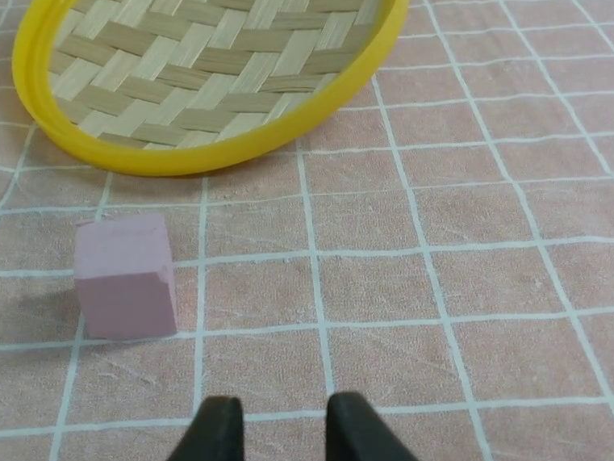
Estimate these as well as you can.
Work out how far pixel column 71, row 288 is from the camera's viewpoint. Answer: 29.8 centimetres
How far from the camera would you say pixel column 582, row 162 is? Answer: 35.8 centimetres
How far into the scene is pixel column 239, row 62, counting from the camera? Answer: 40.0 centimetres
Which is nearer in depth, pixel column 494, row 418 or pixel column 9, row 270? Answer: Pixel column 494, row 418
Less than 60 centimetres from the camera: is that where pixel column 386, row 330 is? Answer: Yes
